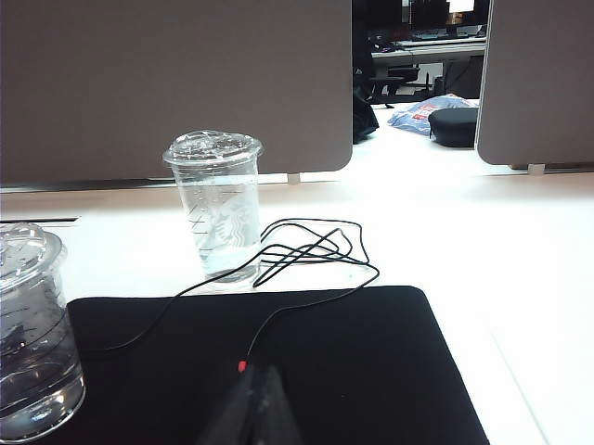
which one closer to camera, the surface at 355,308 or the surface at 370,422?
surface at 370,422
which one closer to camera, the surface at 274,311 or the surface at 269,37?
surface at 274,311
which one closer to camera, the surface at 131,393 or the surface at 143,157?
surface at 131,393
